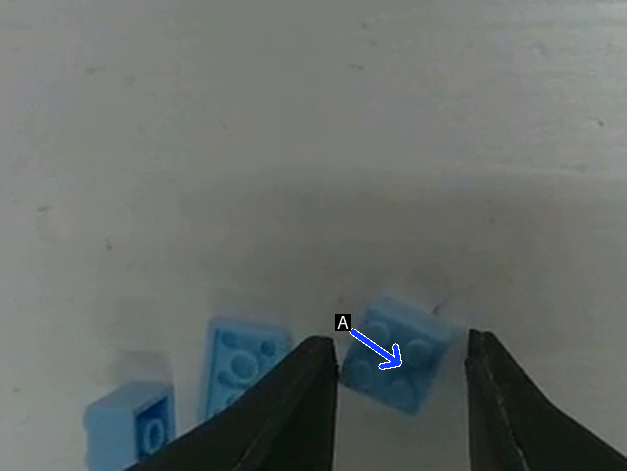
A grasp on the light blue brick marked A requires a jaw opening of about 17 millimeters.
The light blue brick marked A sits 154 millimeters from the camera.
